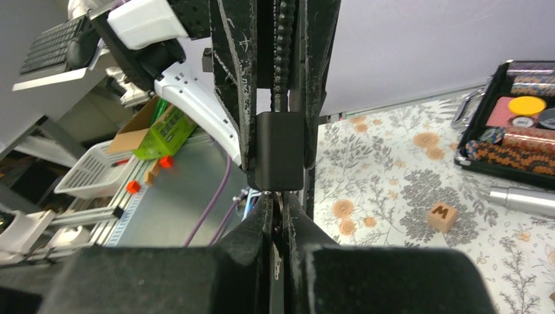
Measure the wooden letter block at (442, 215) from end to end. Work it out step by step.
Real size ≈ 3.8 cm
Edge pixels: (436, 228), (447, 205)
Apparent size = √((447 - 436)² + (228 - 205)²) = 25 px
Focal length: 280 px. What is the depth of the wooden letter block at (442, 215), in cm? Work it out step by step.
Distance = focal length × real size / apparent size = 280 × 3.8 / 25 = 42.6 cm
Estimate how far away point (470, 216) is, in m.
0.428
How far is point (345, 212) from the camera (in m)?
0.510
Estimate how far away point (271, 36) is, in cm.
13.3
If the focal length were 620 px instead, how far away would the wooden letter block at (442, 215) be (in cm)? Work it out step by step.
Distance = focal length × real size / apparent size = 620 × 3.8 / 25 = 94.2 cm
